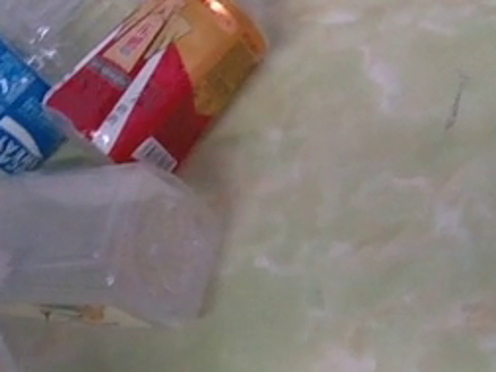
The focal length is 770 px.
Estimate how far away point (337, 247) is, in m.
0.32
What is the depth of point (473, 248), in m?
0.30
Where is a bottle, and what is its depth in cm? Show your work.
Location: (166, 73)
Edges: (142, 5), (232, 96)
Size in pixels = sqrt((232 - 142)**2 + (96 - 5)**2) = 128 px
Real size ~ 5.7 cm
Depth = focal length * real size / size in pixels = 770 * 5.7 / 128 = 34.3 cm
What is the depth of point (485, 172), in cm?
31.1
